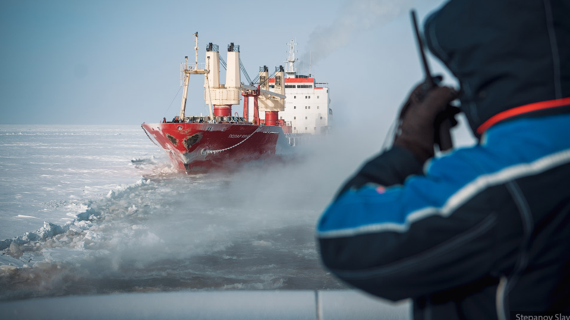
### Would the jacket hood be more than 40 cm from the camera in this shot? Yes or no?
Yes

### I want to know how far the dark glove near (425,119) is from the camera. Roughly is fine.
110 cm

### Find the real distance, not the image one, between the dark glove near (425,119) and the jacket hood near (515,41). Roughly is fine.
28 cm

